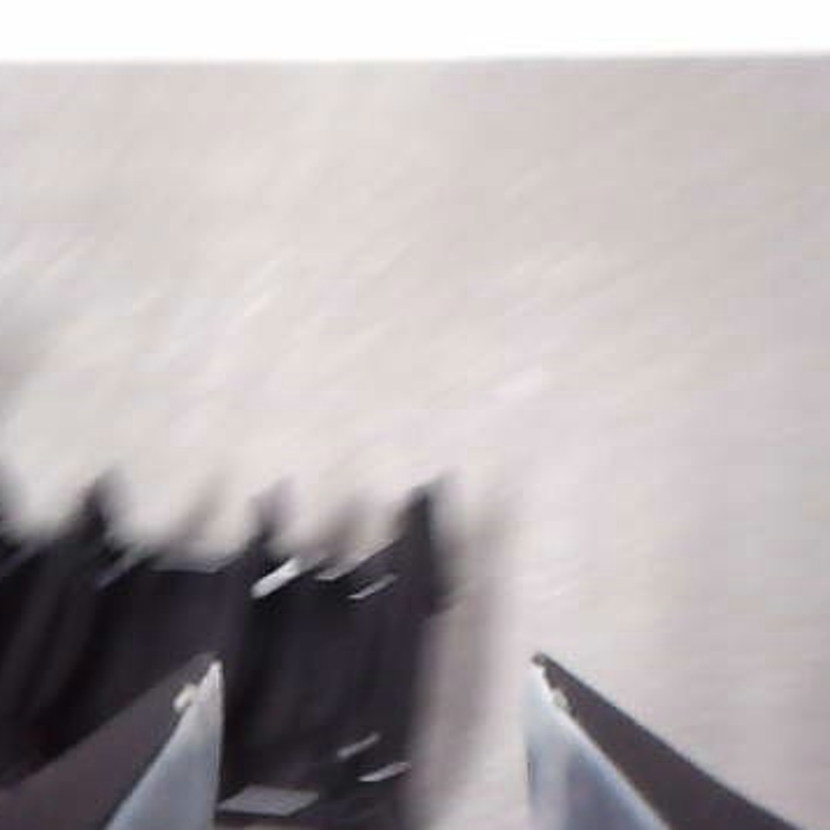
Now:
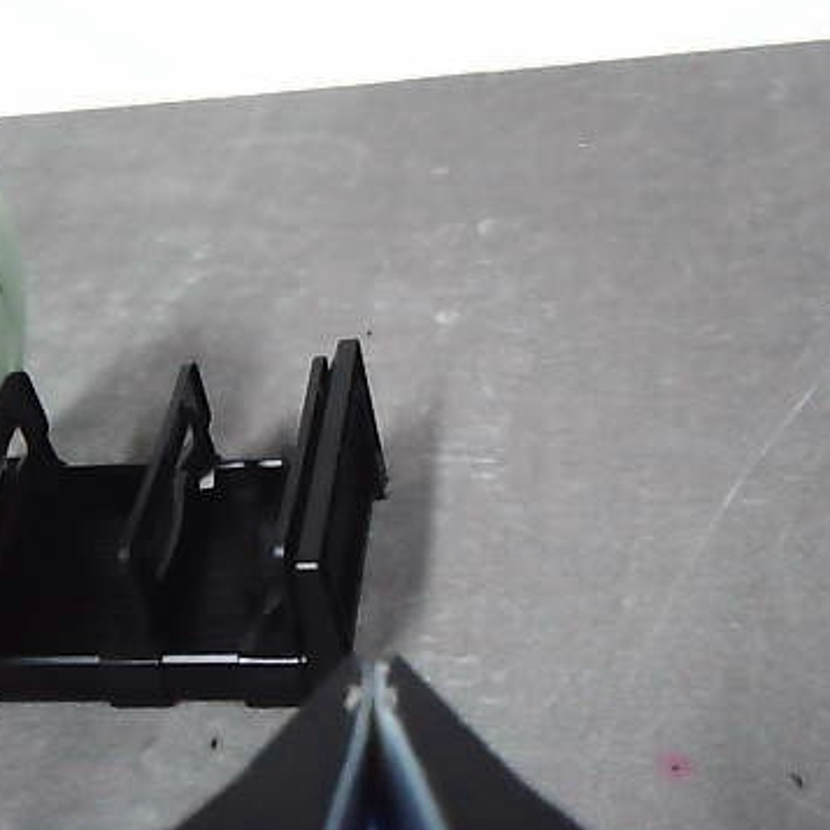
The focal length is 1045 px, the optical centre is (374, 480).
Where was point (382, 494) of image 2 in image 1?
[447, 604]
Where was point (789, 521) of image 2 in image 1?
out of view
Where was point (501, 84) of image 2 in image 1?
[590, 70]
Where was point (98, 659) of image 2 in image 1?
hidden
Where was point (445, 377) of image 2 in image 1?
[520, 459]
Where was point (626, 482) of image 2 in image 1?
[702, 613]
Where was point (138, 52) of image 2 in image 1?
[198, 1]
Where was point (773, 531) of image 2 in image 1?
out of view
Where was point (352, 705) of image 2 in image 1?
on the gripper
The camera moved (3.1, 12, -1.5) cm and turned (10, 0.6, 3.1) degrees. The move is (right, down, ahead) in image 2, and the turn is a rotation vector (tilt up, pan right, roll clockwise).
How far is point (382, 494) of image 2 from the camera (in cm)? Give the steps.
Same point in image 1: (447, 604)
Lens distortion: small
Without the rotation = (447, 604) rotated by (-10, -0.6, -3.1) degrees = (450, 791)
Shift in y = 791 - 494 = 297 px
Pixels from centre = 791 - 480 = 311 px
Depth = (focal length * move down - pixels from centre * move ahead) / shift = (1045 * 12 - 311 * (-1.5)) / 297 = (12540 - (-466.5)) / 297 = 13006.5 / 297 = 43.8 cm
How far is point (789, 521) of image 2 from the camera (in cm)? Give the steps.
Same point in image 1: out of view, so can't triangulate
Depth by eye ≈ 40.2 cm
